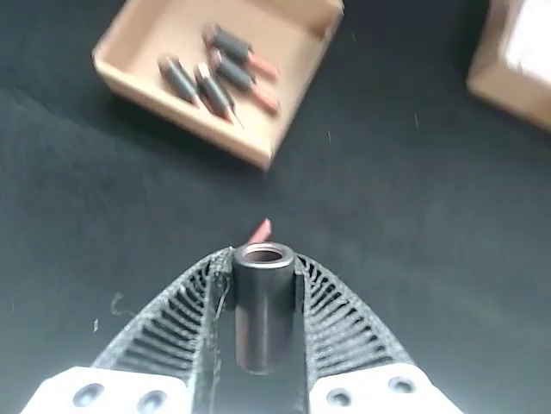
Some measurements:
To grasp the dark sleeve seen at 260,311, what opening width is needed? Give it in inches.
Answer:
Around 0.7 in across.
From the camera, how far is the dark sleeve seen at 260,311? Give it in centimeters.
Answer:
Estimated at 12.1 cm.
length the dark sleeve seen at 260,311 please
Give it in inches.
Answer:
Probably 1.7 in.
